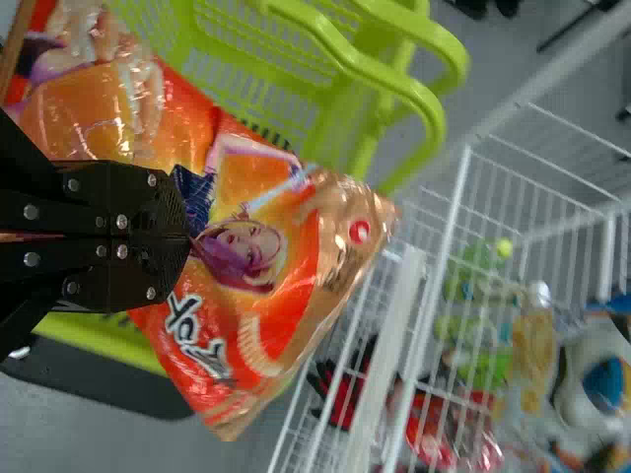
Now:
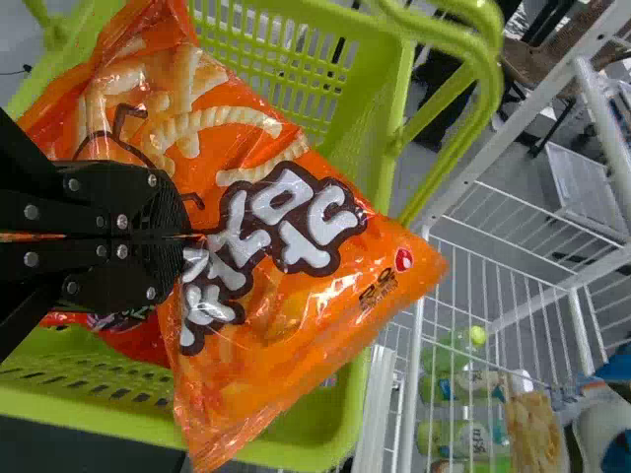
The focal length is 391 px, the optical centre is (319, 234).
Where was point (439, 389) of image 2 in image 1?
[460, 289]
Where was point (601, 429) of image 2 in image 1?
[591, 351]
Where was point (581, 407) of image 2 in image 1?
[577, 332]
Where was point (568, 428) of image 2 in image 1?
[563, 347]
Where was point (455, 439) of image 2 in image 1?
[466, 333]
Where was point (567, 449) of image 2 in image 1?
[557, 364]
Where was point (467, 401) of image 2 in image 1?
[484, 304]
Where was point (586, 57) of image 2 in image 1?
out of view
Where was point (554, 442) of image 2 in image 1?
[548, 356]
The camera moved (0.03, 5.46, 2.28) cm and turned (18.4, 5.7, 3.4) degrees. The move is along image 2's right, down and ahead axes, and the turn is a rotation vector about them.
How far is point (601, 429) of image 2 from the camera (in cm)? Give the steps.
In image 1: (591, 351)
Lens distortion: small
Corrected for the turn = (591, 351) rotated by (-18.4, -5.7, -3.4) degrees = (583, 476)
Disparity in y = 476 - 429 = 47 px
Pixels from centre = 476 - 234 = 242 px
Depth = (focal length * move down - pixels from centre * move ahead) / disparity = (391 * 5.46 - 242 * 2.28) / 47 = (2134.86 - 551.76) / 47 = 1583.1 / 47 = 33.7 cm
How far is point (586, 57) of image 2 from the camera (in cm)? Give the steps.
In image 1: out of view, so can't triangulate
Estimated depth: about 34.4 cm
